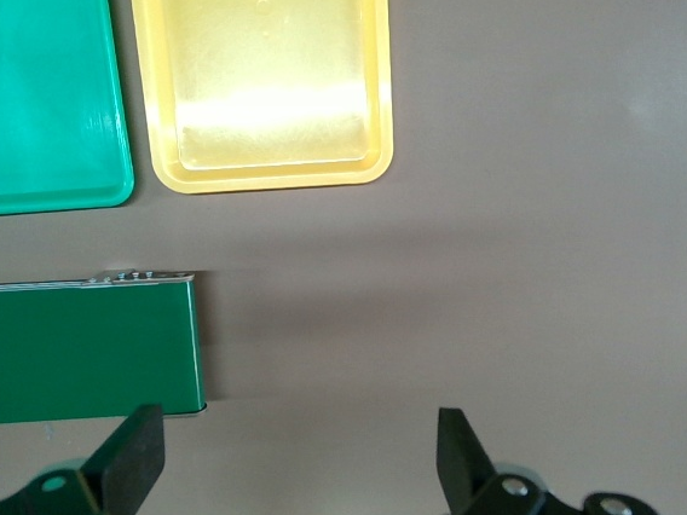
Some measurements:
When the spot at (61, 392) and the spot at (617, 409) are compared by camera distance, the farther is the spot at (617, 409).
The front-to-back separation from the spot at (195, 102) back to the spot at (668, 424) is 118 millimetres.
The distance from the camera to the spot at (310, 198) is 546 millimetres.
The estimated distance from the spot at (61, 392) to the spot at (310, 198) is 346 millimetres.
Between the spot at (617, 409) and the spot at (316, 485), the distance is 412 millimetres.
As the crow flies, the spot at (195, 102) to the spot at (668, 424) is 733 millimetres.
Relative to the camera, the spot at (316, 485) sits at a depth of 622 millimetres.
